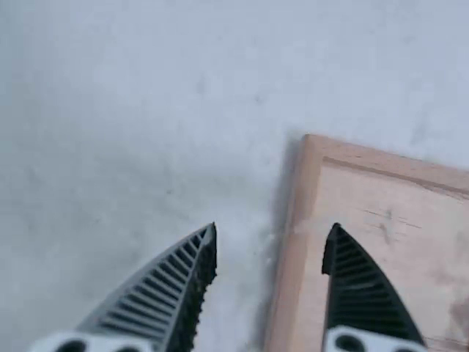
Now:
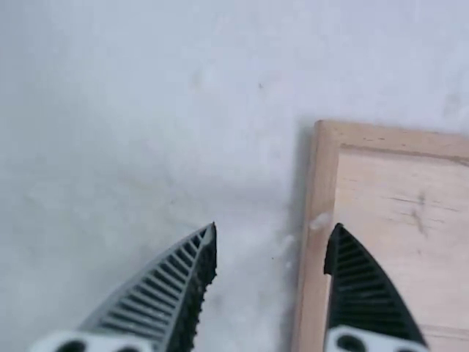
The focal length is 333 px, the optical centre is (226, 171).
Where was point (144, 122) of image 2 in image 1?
[153, 119]
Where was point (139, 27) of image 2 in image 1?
[158, 37]
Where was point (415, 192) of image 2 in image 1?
[384, 207]
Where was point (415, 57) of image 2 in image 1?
[391, 91]
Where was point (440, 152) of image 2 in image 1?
[407, 173]
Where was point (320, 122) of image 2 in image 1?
[307, 135]
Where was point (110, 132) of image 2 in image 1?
[121, 124]
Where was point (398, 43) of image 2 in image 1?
[378, 78]
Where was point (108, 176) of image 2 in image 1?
[114, 163]
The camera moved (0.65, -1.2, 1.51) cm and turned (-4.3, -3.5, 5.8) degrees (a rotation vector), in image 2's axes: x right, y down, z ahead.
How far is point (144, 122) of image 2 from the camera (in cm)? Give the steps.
In image 1: (153, 119)
Lens distortion: small
Without the rotation = (153, 119) rotated by (4.3, 3.5, -5.8) degrees = (167, 101)
Disparity in x = 167 - 144 = 23 px
Pixels from centre = 167 - 226 = -59 px
Depth = (focal length · move right - pixels from centre · move ahead) / disparity = (333 · 0.65 - (-59) · 1.51) / 23 = (216.45 - (-89.09)) / 23 = 305.54 / 23 = 13.3 cm
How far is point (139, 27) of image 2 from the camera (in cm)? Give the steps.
In image 1: (158, 37)
Lens distortion: small
Without the rotation = (158, 37) rotated by (4.3, 3.5, -5.8) degrees = (162, 16)
Disparity in x = 162 - 139 = 23 px
Pixels from centre = 162 - 226 = -64 px
Depth = (focal length · move right - pixels from centre · move ahead) / disparity = (333 · 0.65 - (-64) · 1.51) / 23 = (216.45 - (-96.64)) / 23 = 313.09 / 23 = 13.6 cm
